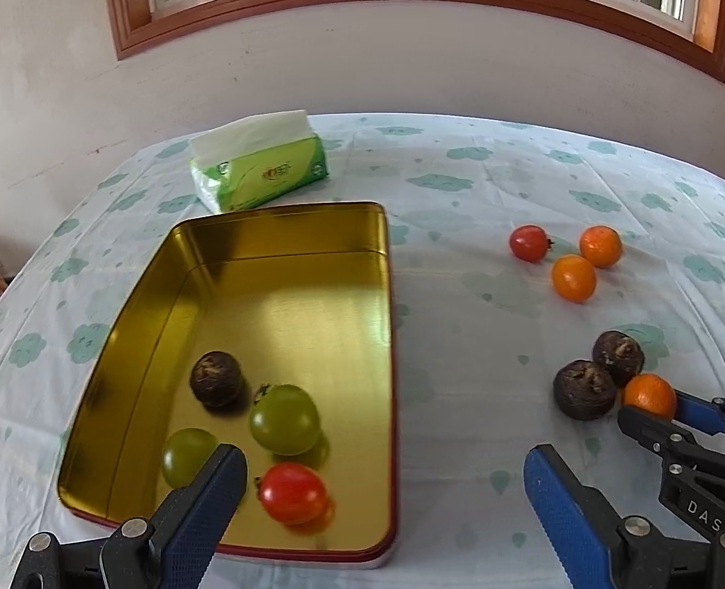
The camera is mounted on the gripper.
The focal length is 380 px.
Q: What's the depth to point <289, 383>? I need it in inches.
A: 8.9 in
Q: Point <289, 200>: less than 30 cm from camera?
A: no
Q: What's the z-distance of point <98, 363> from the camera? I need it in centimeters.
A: 18.4 cm
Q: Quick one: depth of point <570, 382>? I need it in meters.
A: 0.189 m
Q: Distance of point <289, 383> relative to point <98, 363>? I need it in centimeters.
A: 12.3 cm
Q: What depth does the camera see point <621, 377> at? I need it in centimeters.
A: 19.4 cm
